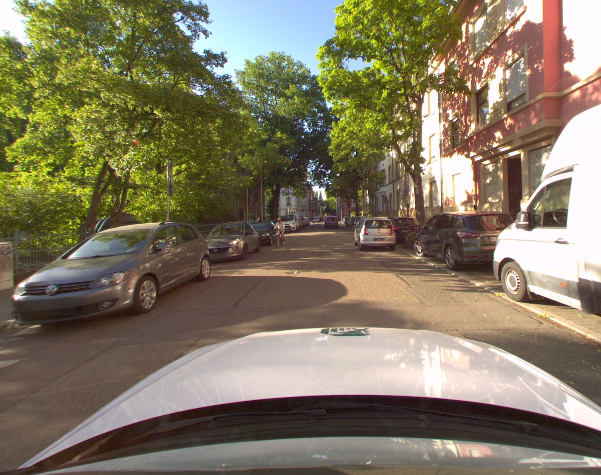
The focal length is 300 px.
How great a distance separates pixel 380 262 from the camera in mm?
9609

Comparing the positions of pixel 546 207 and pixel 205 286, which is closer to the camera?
pixel 546 207

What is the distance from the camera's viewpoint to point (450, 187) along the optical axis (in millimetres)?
16038

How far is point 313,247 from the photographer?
14.8 m

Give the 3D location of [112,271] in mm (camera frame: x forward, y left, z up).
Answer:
(5164, 2902, -506)

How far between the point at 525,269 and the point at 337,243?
40.2 feet

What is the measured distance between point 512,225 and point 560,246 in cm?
123

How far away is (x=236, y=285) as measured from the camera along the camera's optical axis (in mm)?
7346

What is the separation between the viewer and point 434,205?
19519mm

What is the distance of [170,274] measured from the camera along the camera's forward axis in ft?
20.9

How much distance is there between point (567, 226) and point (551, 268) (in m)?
0.71

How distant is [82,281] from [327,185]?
53357 mm

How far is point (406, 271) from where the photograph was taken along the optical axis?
7891mm

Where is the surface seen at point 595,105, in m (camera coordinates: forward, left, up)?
(2.92, -3.46, 1.52)

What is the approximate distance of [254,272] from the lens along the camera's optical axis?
28.8 ft

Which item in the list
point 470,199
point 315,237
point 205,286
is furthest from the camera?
point 315,237

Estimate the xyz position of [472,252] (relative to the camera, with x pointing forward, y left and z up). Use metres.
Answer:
(6.82, -4.26, -0.38)

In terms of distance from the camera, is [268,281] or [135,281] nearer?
[135,281]

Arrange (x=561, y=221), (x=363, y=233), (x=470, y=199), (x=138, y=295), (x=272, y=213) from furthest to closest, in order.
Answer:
(x=272, y=213), (x=470, y=199), (x=363, y=233), (x=138, y=295), (x=561, y=221)

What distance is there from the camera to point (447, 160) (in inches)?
642

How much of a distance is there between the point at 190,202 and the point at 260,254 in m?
7.83

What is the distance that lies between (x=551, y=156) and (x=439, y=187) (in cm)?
1525

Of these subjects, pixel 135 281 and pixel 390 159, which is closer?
pixel 135 281
